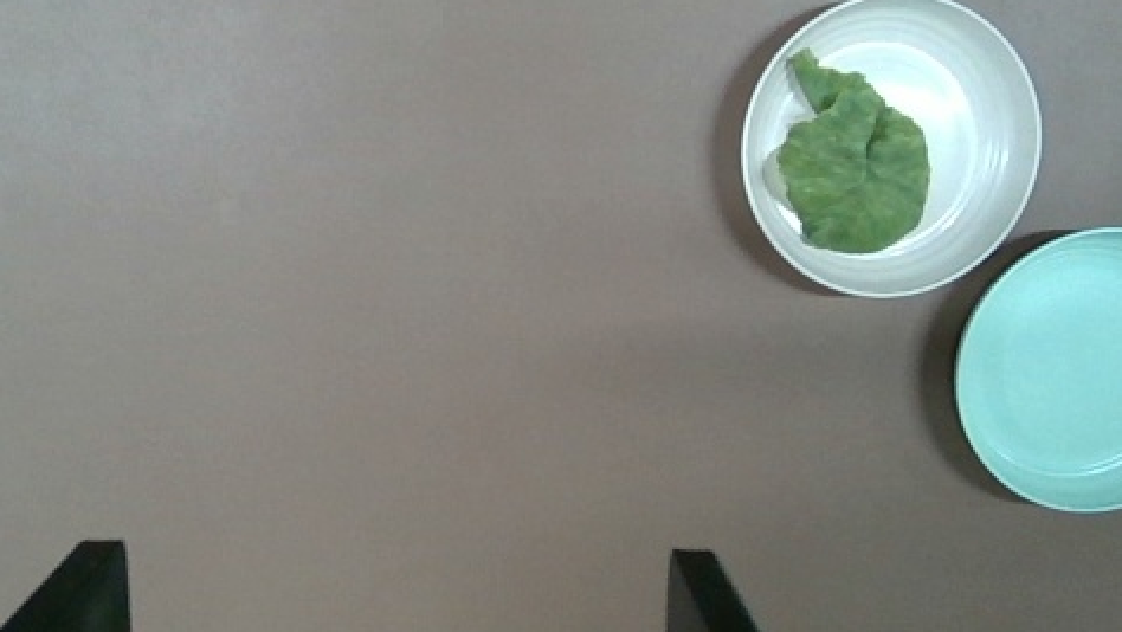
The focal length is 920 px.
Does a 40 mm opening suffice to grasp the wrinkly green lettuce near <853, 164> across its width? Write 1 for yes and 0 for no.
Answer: 0
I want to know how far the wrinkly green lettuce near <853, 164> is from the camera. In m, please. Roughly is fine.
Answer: 0.60 m.
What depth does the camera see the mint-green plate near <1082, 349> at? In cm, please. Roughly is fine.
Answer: It's roughly 63 cm from the lens.
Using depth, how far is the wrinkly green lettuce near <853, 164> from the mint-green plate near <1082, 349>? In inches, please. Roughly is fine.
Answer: Roughly 9 in.
